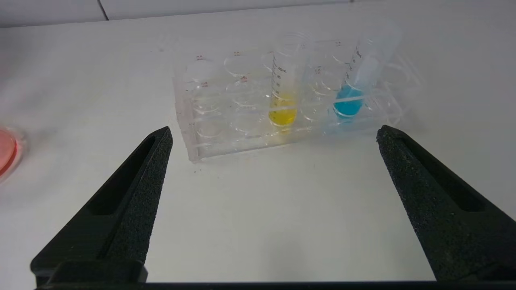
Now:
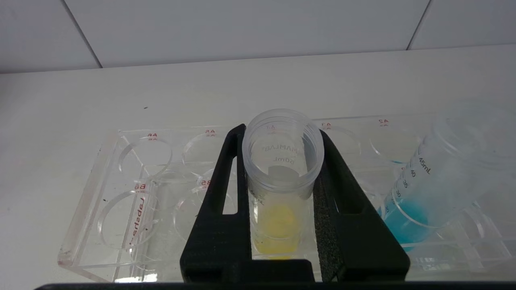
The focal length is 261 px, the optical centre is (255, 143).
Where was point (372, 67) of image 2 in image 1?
[327, 13]
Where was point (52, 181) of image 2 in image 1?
[107, 106]
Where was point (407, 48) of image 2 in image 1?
[351, 1]
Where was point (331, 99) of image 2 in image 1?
[301, 37]
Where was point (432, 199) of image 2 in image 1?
[363, 73]
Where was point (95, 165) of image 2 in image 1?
[137, 92]
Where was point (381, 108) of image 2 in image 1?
[335, 42]
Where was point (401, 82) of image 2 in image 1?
[348, 23]
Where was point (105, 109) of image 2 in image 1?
[127, 53]
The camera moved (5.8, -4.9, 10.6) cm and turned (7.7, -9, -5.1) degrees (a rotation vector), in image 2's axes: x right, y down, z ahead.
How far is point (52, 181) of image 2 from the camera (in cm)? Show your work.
Same point in image 1: (107, 106)
Lens distortion: small
Corrected for the turn = (107, 106) rotated by (-7.7, 9, 5.1) degrees = (161, 132)
Shift in x = 161 − 52 = 109 px
Pixels from centre = 161 − 255 = -94 px
Depth = (focal length × move right − pixels from centre × move ahead) ÷ shift = (261 × 5.8 − (-94) × 10.6) ÷ 109 = (1513.8 − (-996.4)) ÷ 109 = 2510.2 ÷ 109 = 23.0 cm
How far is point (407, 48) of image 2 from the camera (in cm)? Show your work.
Same point in image 1: (351, 1)
Lens distortion: small
Corrected for the turn = (351, 1) rotated by (-7.7, 9, 5.1) degrees = (404, 46)
Shift in x = 404 − 407 = -3 px, too small to triangulate
Estimated depth ≈ 34.1 cm
